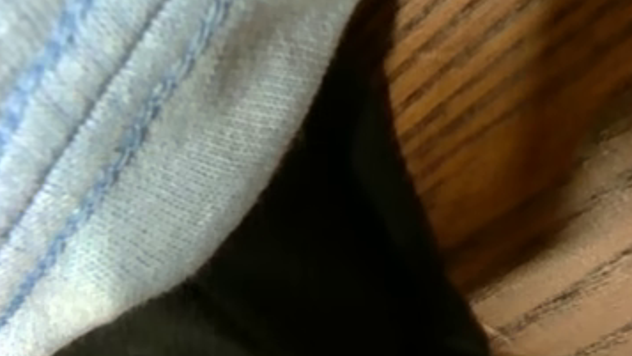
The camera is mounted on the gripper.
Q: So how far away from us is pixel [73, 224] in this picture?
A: 8.7 cm.
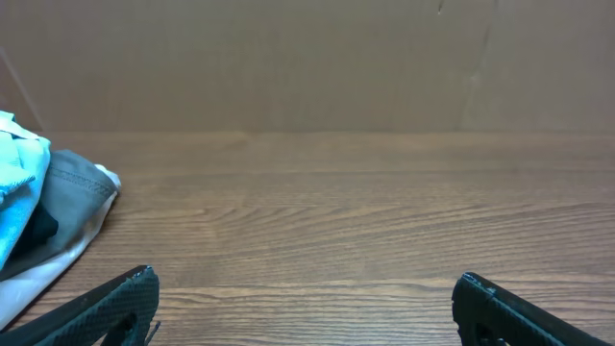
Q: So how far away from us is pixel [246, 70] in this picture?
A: 54.9 cm.
